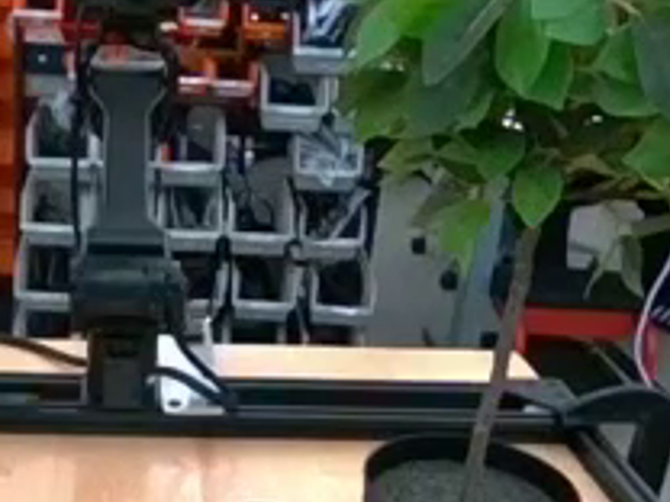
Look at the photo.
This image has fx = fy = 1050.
* **line length point <665, 384> to point <359, 75> (feet):** 8.7
* **line length point <230, 46> to point <655, 342> (feet):** 5.0
* **line length point <365, 239> to point <391, 281> (feet):** 2.4
* **viewer distance to point <655, 342> (feet):** 10.0
* **camera proximity point <365, 239> vs point <391, 281>:** point <365, 239>
* **depth at point <117, 407> (feet):** 2.6
* **farther of point <665, 384> and point <359, 75>:** point <665, 384>
* **estimated depth of point <230, 46> (feet):** 7.2
